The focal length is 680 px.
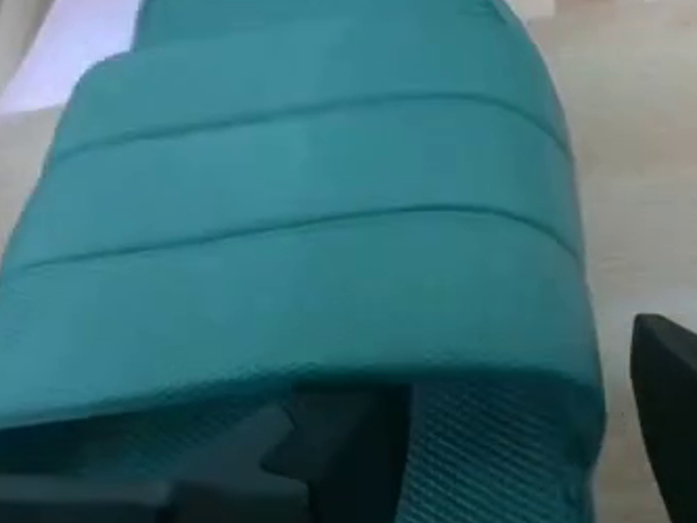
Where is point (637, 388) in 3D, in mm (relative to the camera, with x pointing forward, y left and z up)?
(99, -44, -19)

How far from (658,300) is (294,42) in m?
0.087

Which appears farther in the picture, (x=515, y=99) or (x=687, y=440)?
(x=515, y=99)

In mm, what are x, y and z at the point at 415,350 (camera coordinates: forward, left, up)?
(85, -9, -11)

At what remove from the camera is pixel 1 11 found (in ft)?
1.509

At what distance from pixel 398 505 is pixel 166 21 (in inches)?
4.16

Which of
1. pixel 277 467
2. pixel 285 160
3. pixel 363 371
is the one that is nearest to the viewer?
pixel 277 467

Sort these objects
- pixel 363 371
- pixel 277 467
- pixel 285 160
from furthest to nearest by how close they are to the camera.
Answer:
pixel 285 160, pixel 363 371, pixel 277 467

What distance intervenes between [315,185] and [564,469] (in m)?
0.055

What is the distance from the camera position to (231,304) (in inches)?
3.77

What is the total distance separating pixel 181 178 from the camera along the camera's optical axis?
0.362 feet

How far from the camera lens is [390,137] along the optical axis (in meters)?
0.103

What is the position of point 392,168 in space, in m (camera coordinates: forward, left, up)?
(0.100, -0.007, 0.014)

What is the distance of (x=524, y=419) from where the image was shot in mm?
97

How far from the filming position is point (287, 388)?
89 mm

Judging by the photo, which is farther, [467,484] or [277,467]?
[467,484]

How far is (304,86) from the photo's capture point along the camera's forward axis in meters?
0.112

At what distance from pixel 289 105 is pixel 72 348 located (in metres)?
0.047

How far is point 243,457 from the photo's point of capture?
6.5 cm

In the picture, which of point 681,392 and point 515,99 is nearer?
point 681,392

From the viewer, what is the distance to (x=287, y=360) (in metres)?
0.089

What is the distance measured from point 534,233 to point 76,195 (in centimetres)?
7.3

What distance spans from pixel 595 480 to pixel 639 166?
67 millimetres
